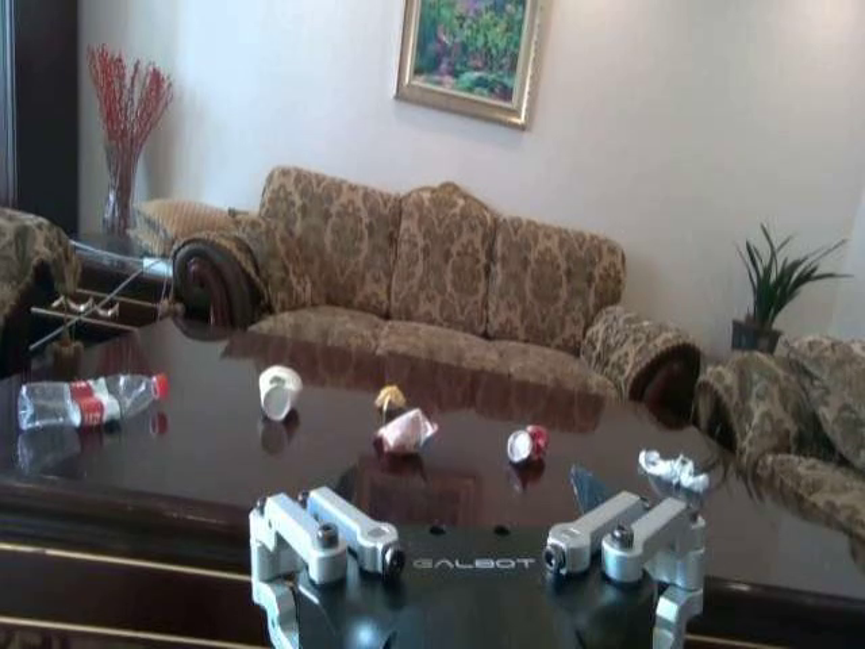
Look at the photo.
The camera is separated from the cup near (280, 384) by 89.3cm.
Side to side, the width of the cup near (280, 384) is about 7.6cm.
